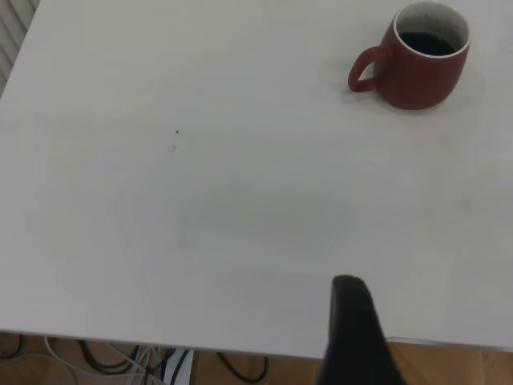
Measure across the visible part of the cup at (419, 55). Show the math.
Actual size ≈ 9.0 cm
Edge pixels: (382, 41), (462, 71)
Size in pixels = √((462 - 382)² + (71 - 41)²) = 85 px
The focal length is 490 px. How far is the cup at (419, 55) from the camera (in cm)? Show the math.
Depth = focal length × actual size / size in pixels = 490 × 9.0 / 85 = 51.9 cm
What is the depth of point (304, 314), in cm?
47.9
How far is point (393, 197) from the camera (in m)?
0.528
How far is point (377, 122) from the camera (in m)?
0.569
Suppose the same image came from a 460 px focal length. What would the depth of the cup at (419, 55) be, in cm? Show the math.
Depth = focal length × actual size / size in pixels = 460 × 9.0 / 85 = 48.7 cm
